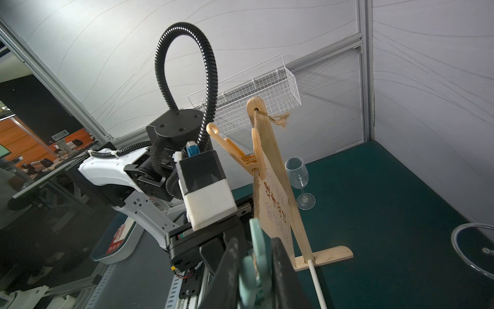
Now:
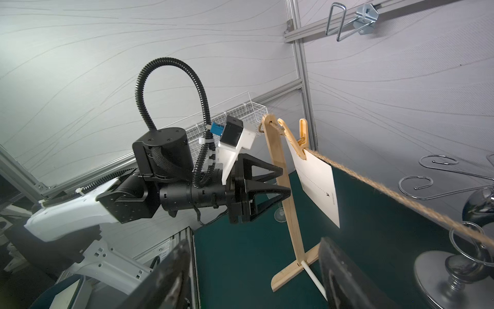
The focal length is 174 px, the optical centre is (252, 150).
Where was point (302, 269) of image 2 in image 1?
[307, 268]
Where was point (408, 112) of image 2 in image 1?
out of view
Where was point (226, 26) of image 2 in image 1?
out of view
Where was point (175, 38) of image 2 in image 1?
out of view
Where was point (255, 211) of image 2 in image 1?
moved
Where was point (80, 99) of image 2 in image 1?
[124, 65]
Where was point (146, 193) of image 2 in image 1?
moved
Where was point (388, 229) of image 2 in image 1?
[441, 259]
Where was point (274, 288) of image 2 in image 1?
hidden
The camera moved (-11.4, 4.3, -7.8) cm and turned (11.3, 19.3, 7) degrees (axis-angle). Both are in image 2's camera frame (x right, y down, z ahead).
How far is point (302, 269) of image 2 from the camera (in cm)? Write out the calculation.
Match in image 1: (307, 268)
Lens distortion: small, but non-square pixels can throw off triangulation
Depth ≈ 53.2 cm
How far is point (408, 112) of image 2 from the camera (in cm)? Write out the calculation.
Match in image 1: out of view, so can't triangulate
Depth ≈ 47.1 cm
